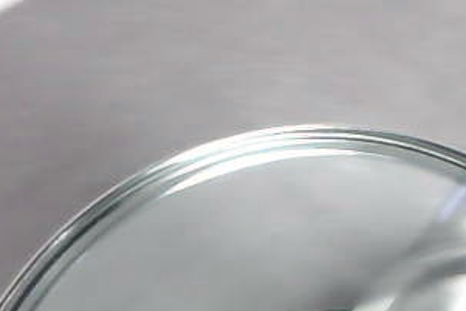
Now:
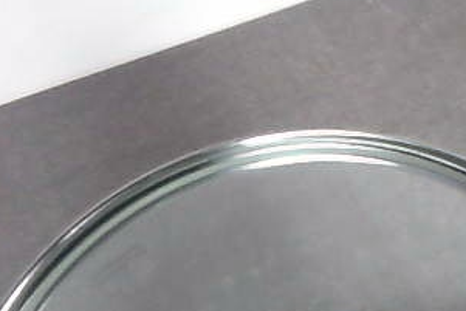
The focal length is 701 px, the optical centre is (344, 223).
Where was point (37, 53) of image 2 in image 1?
out of view
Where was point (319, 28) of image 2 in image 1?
out of view
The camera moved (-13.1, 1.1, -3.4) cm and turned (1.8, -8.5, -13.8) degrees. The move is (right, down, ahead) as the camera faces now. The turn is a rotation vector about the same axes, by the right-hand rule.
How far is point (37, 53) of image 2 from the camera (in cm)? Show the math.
Same point in image 1: out of view, so can't triangulate
Depth ≈ 50.8 cm
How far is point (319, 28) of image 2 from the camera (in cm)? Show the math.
Same point in image 1: out of view, so can't triangulate
Depth ≈ 58.4 cm
